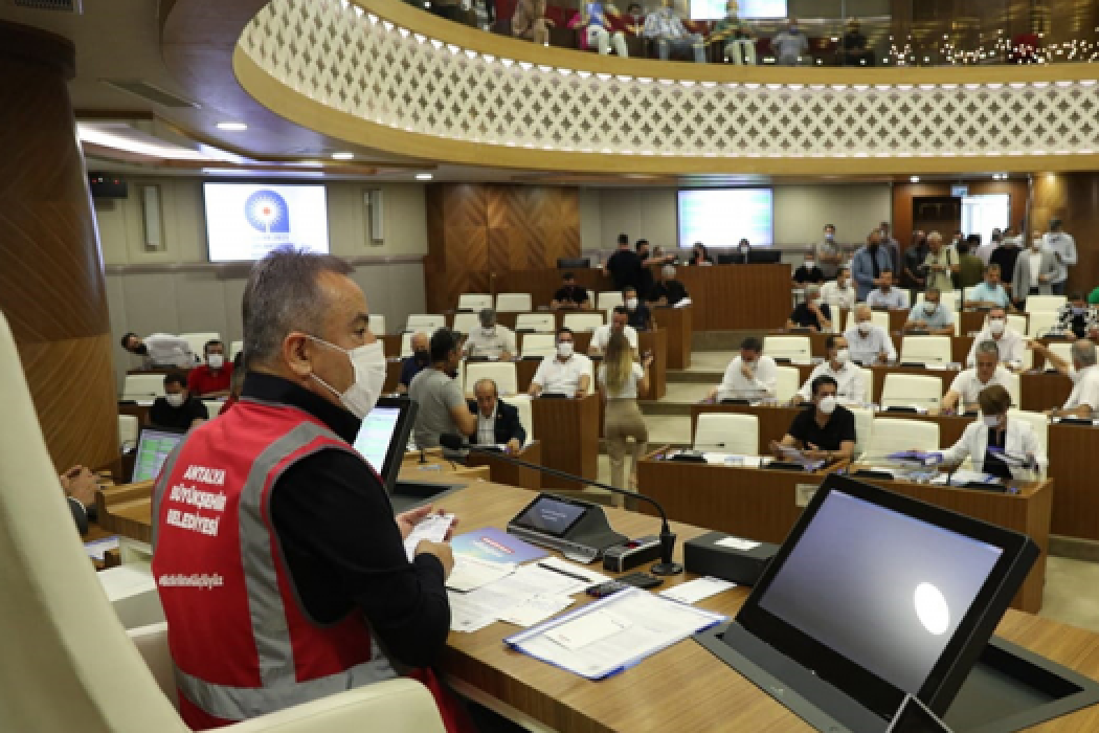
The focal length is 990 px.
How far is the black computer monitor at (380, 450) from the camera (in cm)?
283.6
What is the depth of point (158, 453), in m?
4.125
